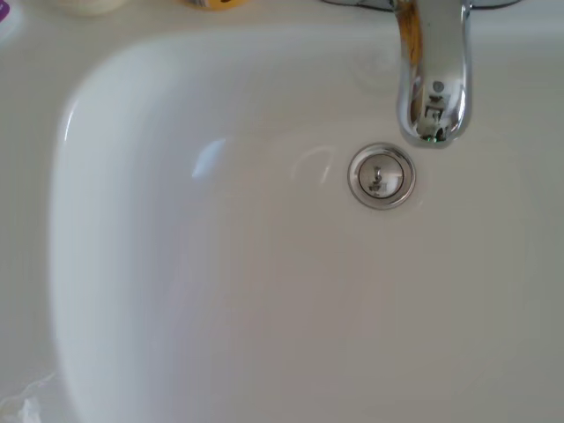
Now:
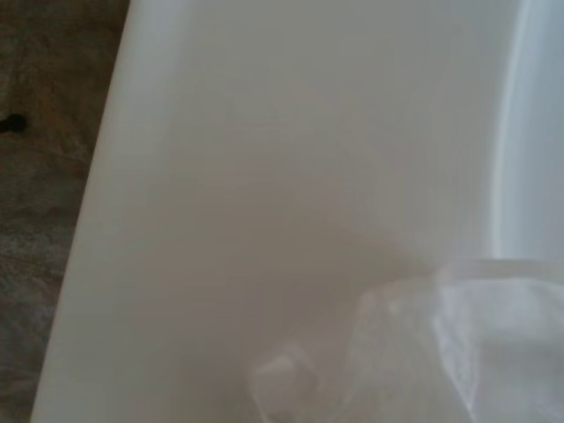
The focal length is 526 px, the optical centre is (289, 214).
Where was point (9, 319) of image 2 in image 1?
out of view
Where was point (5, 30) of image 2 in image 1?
out of view
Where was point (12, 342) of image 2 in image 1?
out of view
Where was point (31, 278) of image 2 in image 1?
out of view
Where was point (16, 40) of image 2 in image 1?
out of view
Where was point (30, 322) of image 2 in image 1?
out of view
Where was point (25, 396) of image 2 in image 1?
out of view
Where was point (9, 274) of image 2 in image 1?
out of view
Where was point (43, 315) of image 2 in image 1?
out of view
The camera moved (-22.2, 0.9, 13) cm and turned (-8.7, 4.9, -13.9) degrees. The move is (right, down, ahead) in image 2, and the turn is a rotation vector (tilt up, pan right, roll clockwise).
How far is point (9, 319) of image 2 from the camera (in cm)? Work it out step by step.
Same point in image 1: out of view, so can't triangulate
Depth by eye: about 112.2 cm
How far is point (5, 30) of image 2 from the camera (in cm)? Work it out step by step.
Same point in image 1: out of view, so can't triangulate
Depth by eye: about 105.4 cm
